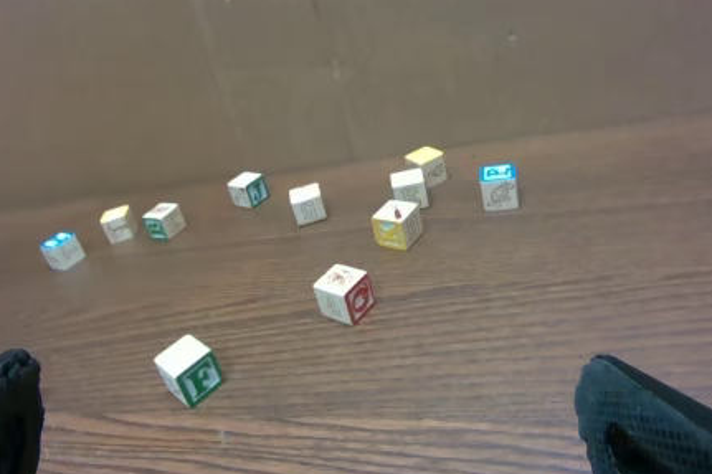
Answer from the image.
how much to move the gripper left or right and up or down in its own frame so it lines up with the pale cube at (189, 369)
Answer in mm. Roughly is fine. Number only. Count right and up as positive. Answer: [-88, -183]
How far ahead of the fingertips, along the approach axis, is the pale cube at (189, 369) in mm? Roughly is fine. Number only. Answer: 194
